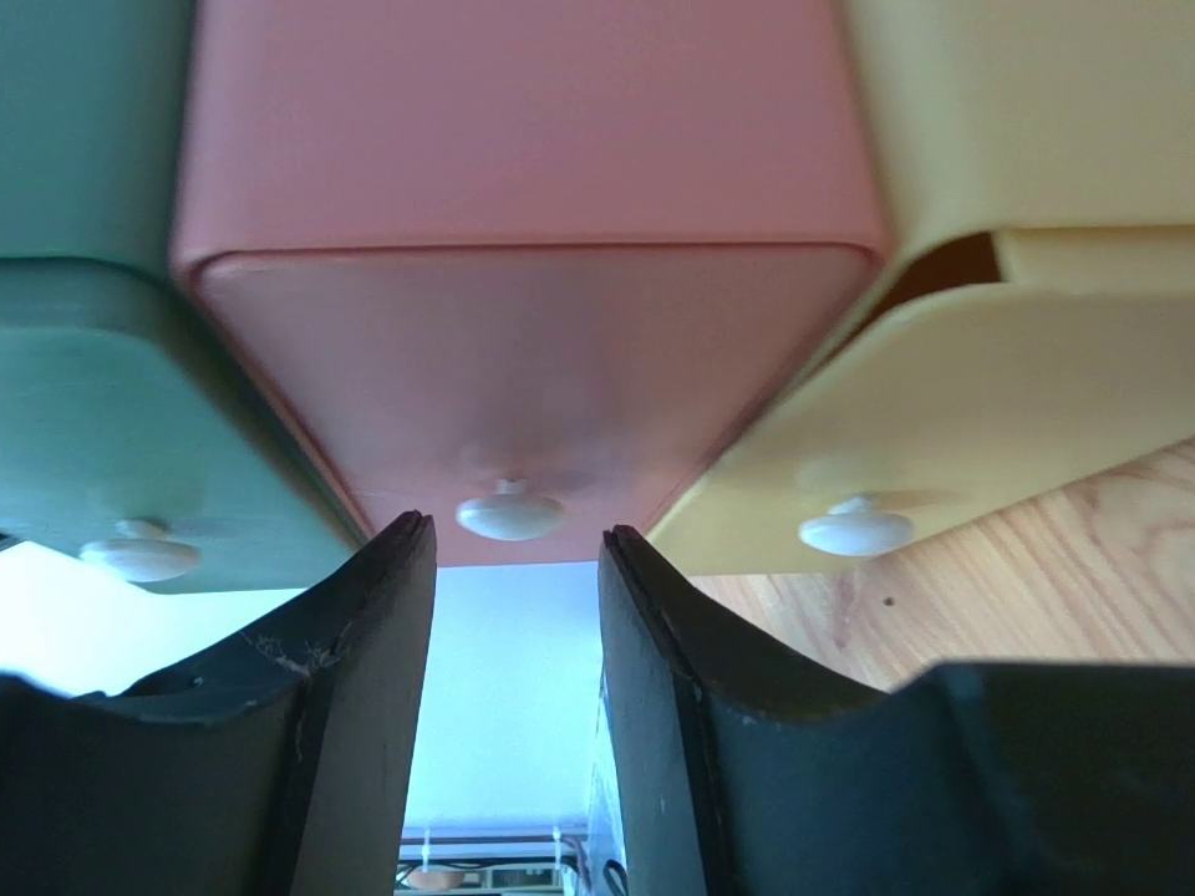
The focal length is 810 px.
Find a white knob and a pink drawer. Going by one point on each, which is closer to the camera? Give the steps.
White knob: at (857, 530), depth ≈ 16.0 cm
Pink drawer: at (530, 240), depth ≈ 7.4 cm
Depths: 7.4 < 16.0
Answer: pink drawer
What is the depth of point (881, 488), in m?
0.15
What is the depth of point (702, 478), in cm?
14.2
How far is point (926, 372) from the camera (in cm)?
9.5
